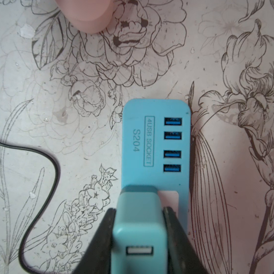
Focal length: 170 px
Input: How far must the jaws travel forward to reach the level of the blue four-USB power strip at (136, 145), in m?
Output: Still 0.03 meters.
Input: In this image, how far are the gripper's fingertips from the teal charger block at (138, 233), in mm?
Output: 24 millimeters away.
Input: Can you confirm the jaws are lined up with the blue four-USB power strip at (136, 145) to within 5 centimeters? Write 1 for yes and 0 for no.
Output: 1
